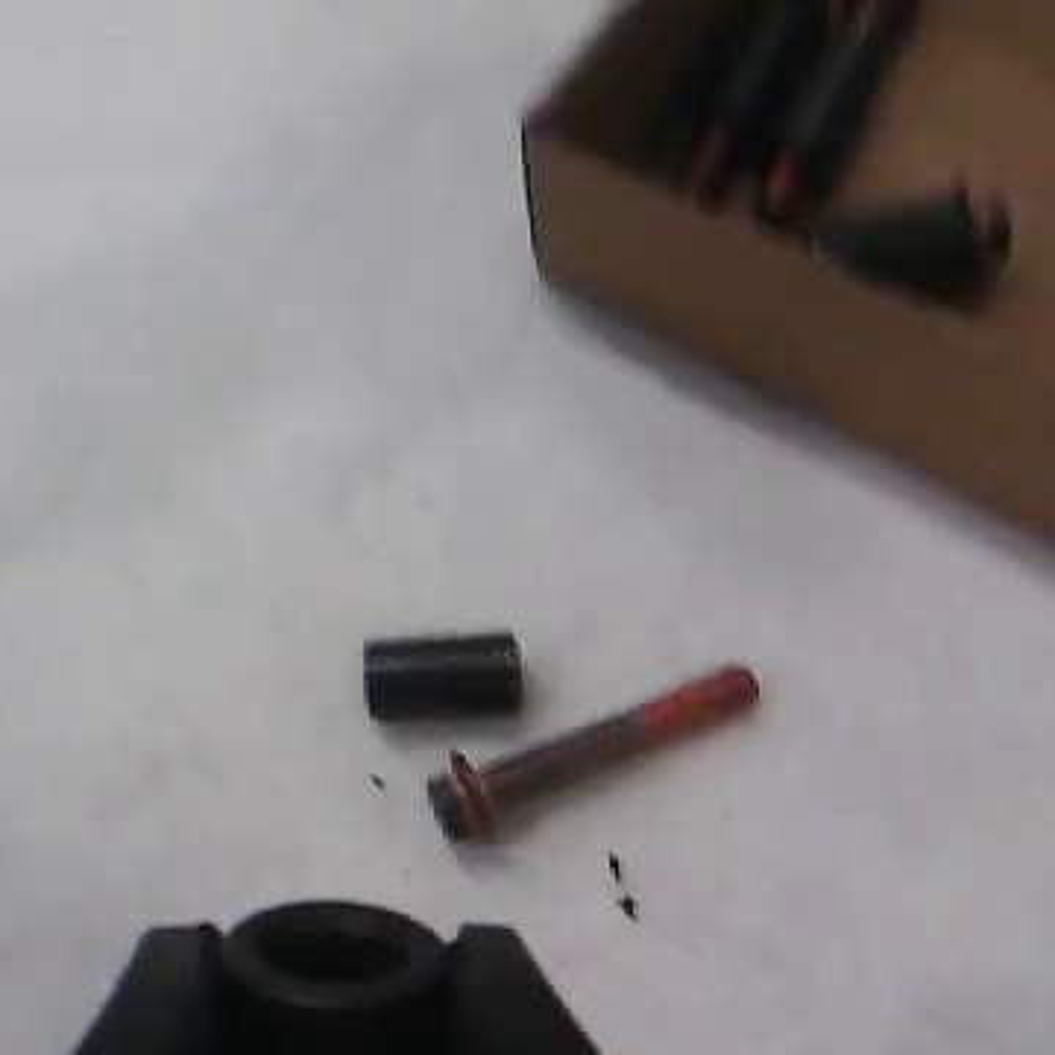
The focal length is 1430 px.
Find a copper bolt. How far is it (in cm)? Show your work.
Position in the image: (470, 792)
Edge pixels: (435, 814), (728, 666)
Apparent size = √((728 - 435)² + (814 - 666)²) = 328 px
True size ≈ 7.3 cm
Depth = focal length × true size / apparent size = 1430 × 7.3 / 328 = 31.8 cm
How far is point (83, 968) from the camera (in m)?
0.315
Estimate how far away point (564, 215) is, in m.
0.326
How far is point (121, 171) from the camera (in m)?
0.403
